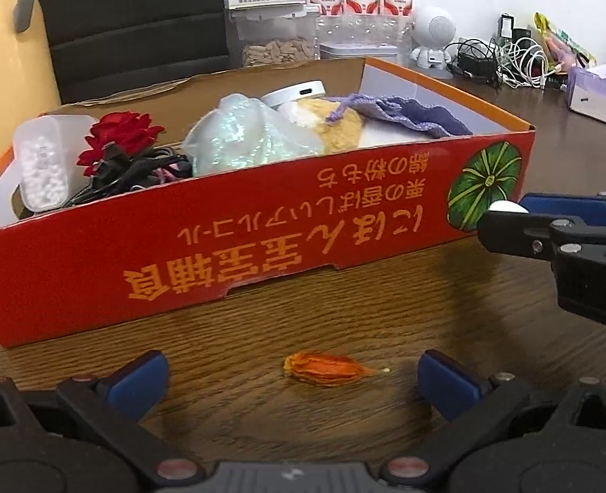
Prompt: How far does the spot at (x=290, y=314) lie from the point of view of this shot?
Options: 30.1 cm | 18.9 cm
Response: 18.9 cm

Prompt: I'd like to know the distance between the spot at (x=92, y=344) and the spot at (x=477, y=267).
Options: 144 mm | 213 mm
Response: 213 mm

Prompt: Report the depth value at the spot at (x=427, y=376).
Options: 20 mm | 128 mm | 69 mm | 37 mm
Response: 128 mm

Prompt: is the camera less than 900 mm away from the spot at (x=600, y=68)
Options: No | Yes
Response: Yes

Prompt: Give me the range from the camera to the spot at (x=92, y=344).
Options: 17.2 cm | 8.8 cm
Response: 17.2 cm

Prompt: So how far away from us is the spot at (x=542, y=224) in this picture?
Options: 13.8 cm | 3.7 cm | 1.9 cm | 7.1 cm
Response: 13.8 cm

